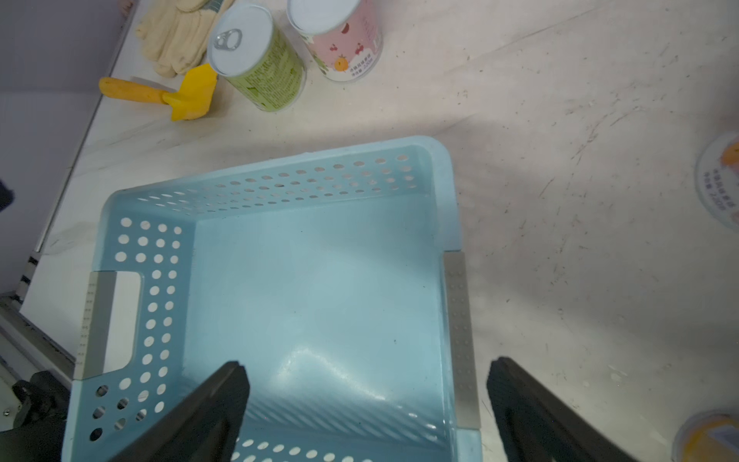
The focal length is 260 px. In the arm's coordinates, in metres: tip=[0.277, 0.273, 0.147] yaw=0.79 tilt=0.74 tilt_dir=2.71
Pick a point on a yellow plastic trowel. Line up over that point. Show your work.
Yellow plastic trowel: at (188, 101)
Where the gripper would land: (413, 326)
Offset right in the picture ≈ -0.281 m
Offset up in the picture ≈ 0.251 m
Picture right, in the arm's axes = (cos(yaw), sin(yaw)) = (cos(0.79), sin(0.79)) = (0.704, 0.710)
Picture up, in the arm's axes = (-sin(yaw), cos(yaw)) = (-0.710, 0.704)
Move = offset right · picture right + offset up · picture up = -0.281 · (0.704, 0.710) + 0.251 · (-0.710, 0.704) = (-0.376, -0.023) m
Target = tip + move = (0.277, 0.273) + (-0.376, -0.023) = (-0.099, 0.250) m
Length of the move = √((-0.376)² + (-0.023)²) = 0.377 m
Lined up already (within 0.02 m)? 0.377 ≥ 0.02, so no
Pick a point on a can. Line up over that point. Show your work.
Can: at (337, 27)
Where the gripper would land: (413, 326)
Offset right in the picture ≈ -0.046 m
Offset up in the picture ≈ 0.226 m
Picture right, in the arm's axes = (cos(yaw), sin(yaw)) = (cos(0.79), sin(0.79)) = (0.704, 0.710)
Picture up, in the arm's axes = (-sin(yaw), cos(yaw)) = (-0.710, 0.704)
Move = offset right · picture right + offset up · picture up = -0.046 · (0.704, 0.710) + 0.226 · (-0.710, 0.704) = (-0.193, 0.126) m
Target = tip + move = (0.277, 0.273) + (-0.193, 0.126) = (0.084, 0.399) m
Length of the move = √((-0.193)² + 0.126²) = 0.230 m
Lined up already (within 0.02 m)? 0.230 ≥ 0.02, so no
